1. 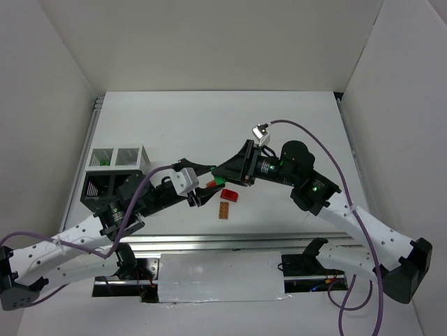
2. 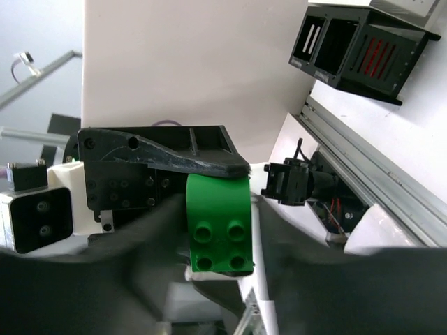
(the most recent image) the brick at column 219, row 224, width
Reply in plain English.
That'd be about 0.031 m.
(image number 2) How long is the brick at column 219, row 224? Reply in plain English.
Probably 0.047 m.
